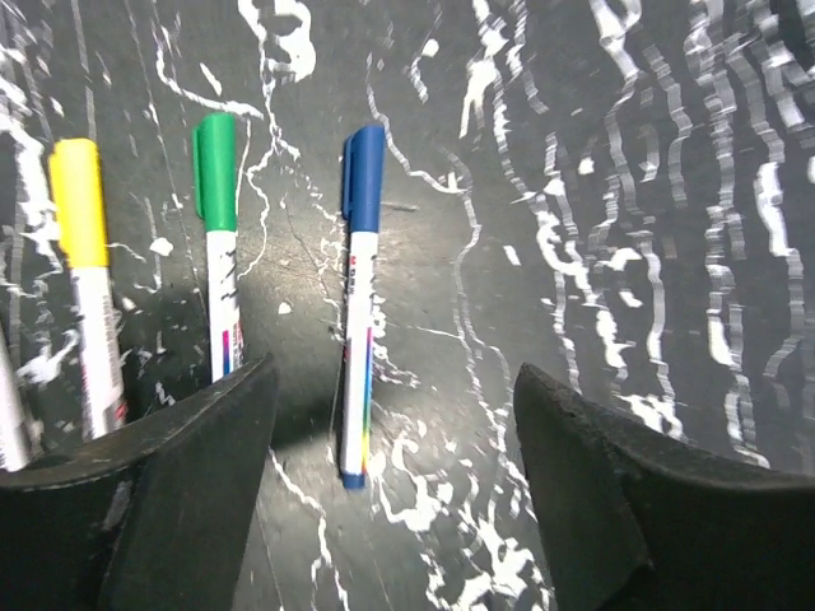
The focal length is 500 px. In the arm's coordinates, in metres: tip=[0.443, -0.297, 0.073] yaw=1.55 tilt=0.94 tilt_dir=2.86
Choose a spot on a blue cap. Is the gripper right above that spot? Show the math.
Blue cap: at (366, 145)
Going straight down, the gripper lands at: (355, 360)
Offset right in the image ≈ 0.001 m
Offset up in the image ≈ 0.081 m
Image right, in the arm's axes = (cos(yaw), sin(yaw)) = (cos(1.55), sin(1.55)) = (0.021, 1.000)
Image up, in the arm's axes = (-sin(yaw), cos(yaw)) = (-1.000, 0.021)
Move = offset right * image right + offset up * image up = 0.001 * (0.021, 1.000) + 0.081 * (-1.000, 0.021) = (-0.081, 0.003) m
Goal = tip + move = (0.443, -0.297) + (-0.081, 0.003) = (0.362, -0.294) m
Length of the move = sqrt((-0.081)^2 + 0.003^2) = 0.081 m
Lined up (within 0.02 m)? 0.081 >= 0.02, so no
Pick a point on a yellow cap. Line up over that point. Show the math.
Yellow cap: at (74, 159)
Going straight down, the gripper lands at: (355, 360)
Offset right in the image ≈ -0.095 m
Offset up in the image ≈ 0.067 m
Image right, in the arm's axes = (cos(yaw), sin(yaw)) = (cos(1.55), sin(1.55)) = (0.021, 1.000)
Image up, in the arm's axes = (-sin(yaw), cos(yaw)) = (-1.000, 0.021)
Move = offset right * image right + offset up * image up = -0.095 * (0.021, 1.000) + 0.067 * (-1.000, 0.021) = (-0.069, -0.094) m
Goal = tip + move = (0.443, -0.297) + (-0.069, -0.094) = (0.374, -0.391) m
Length of the move = sqrt((-0.069)^2 + (-0.094)^2) = 0.117 m
Lined up already (within 0.02 m)? 0.117 >= 0.02, so no
